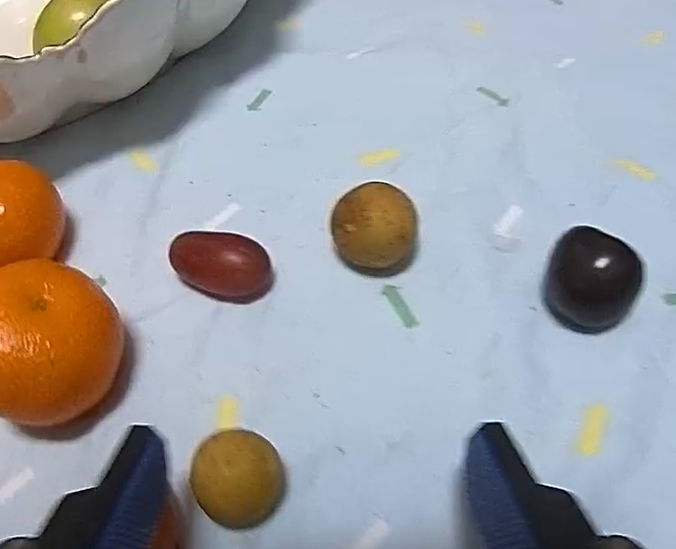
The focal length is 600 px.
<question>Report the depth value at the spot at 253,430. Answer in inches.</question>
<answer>About 6.0 in from the camera.</answer>
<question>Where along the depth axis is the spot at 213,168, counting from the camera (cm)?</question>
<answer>It's roughly 21.9 cm from the lens.</answer>
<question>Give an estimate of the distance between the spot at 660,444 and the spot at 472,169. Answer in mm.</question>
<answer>Roughly 115 mm.</answer>
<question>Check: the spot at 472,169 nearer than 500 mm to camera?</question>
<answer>Yes.</answer>
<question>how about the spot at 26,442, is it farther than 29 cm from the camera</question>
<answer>No.</answer>
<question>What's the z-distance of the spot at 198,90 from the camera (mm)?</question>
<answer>About 254 mm.</answer>
